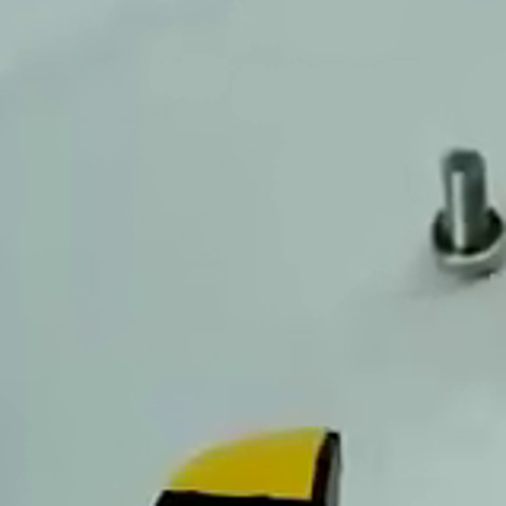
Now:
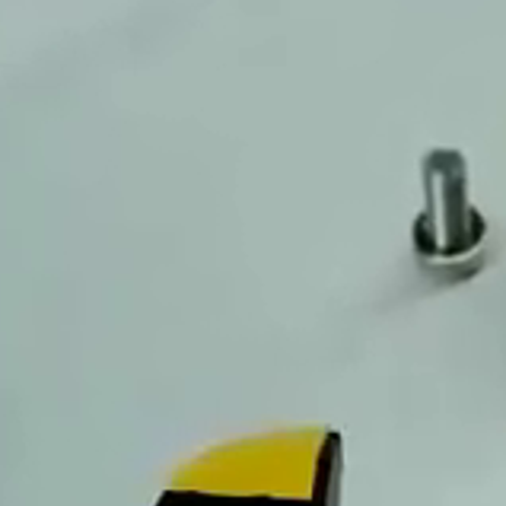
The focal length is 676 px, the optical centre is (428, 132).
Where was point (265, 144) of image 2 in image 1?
[284, 142]
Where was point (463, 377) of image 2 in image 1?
[480, 376]
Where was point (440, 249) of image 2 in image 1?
[459, 248]
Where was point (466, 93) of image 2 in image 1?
[485, 93]
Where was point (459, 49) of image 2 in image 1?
[479, 49]
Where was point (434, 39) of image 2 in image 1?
[453, 39]
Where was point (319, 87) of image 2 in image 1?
[339, 85]
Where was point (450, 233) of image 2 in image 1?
[469, 233]
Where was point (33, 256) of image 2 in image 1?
[50, 251]
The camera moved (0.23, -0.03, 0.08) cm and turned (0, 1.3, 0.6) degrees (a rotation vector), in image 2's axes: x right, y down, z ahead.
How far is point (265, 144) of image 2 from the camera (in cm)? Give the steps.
Same point in image 1: (284, 142)
Lens distortion: small
Corrected for the turn = (284, 142) rotated by (0, -1.3, -0.6) degrees = (268, 144)
Disparity in x = 268 - 265 = 3 px, too small to triangulate
Depth: about 39.9 cm
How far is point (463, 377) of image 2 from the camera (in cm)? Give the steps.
Same point in image 1: (480, 376)
Lens distortion: too large to triangulate
Depth: about 28.4 cm
